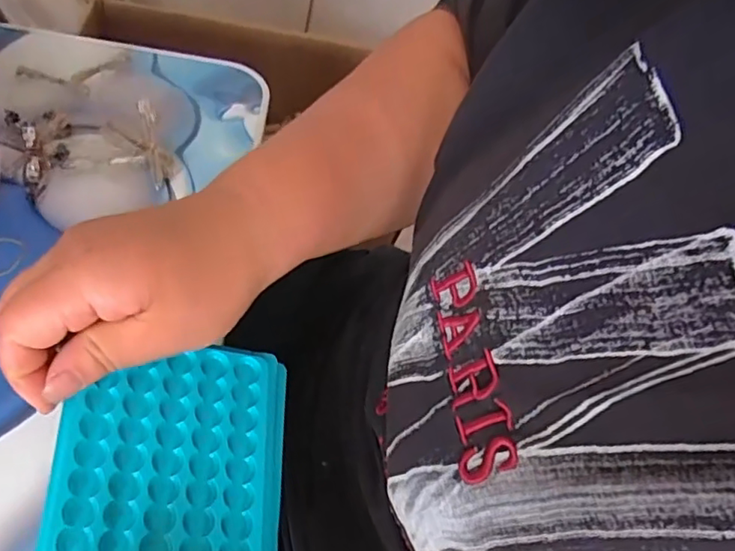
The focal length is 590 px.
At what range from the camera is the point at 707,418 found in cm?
17.7

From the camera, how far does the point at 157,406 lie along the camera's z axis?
240mm

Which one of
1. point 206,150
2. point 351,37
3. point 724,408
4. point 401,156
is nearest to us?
point 724,408

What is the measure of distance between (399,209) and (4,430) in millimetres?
240

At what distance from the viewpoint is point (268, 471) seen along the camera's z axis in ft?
0.816

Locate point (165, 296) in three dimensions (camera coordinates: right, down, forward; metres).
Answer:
(-0.079, 0.008, 0.217)

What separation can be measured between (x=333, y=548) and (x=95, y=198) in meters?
0.279

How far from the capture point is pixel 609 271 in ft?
0.705

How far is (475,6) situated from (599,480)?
25.6 cm

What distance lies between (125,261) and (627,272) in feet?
0.566

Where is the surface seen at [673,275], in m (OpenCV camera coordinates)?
(0.091, 0.002, 0.205)

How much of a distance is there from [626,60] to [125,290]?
19.0 cm

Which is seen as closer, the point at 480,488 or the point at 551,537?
the point at 551,537

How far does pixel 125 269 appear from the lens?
0.208 metres

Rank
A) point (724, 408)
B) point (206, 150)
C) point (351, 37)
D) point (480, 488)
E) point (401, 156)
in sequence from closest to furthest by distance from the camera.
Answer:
point (724, 408) → point (480, 488) → point (401, 156) → point (206, 150) → point (351, 37)

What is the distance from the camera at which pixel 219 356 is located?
26.5 centimetres

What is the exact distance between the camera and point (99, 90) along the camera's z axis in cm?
44.9

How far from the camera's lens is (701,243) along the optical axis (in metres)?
0.204

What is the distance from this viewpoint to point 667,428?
0.594 ft

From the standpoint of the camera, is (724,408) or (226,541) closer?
(724,408)

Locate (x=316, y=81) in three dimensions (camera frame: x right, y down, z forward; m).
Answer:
(-0.078, -0.260, 0.827)

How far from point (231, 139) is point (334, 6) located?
89.1 cm

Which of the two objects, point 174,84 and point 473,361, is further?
point 174,84
